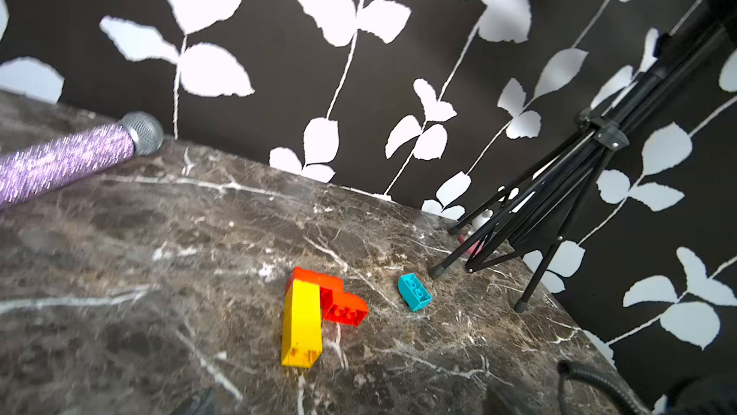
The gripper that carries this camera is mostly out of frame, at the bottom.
Getting the TCP in line with the microphone takes 11.6 inches to the left and 0.5 inches up.
With the gripper as reference, the yellow brick at pixel (303,311) sits to the left.
The approach-axis offset between the TCP and the yellow brick at pixel (303,311) is 6.8 inches.
